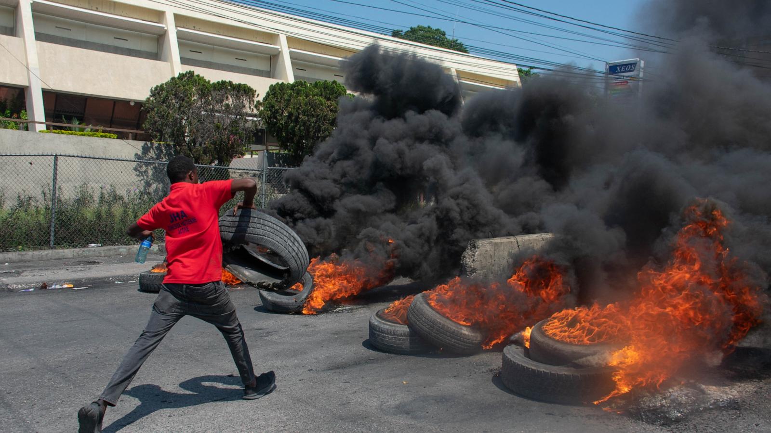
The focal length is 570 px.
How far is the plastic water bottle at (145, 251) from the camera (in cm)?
446.9
